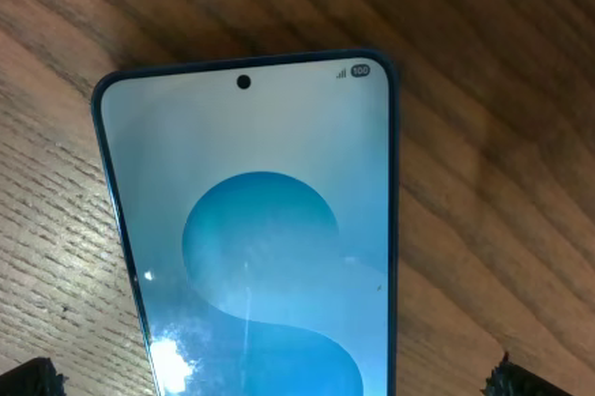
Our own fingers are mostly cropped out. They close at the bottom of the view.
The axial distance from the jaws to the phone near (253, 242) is 39 mm.
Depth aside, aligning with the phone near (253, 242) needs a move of 6 mm left and 14 mm up.
